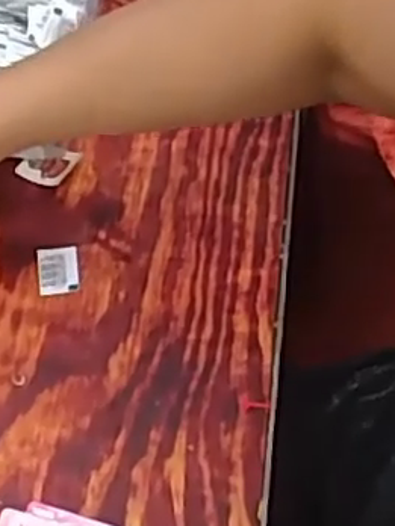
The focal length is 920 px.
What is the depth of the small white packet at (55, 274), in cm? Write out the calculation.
Endpoints: (58, 247), (58, 294)
Real size ≈ 2.9 cm
Size in the image = 294 - 247 = 47 px
Depth = focal length × real size / size in the image = 920 × 2.9 / 47 = 56.8 cm
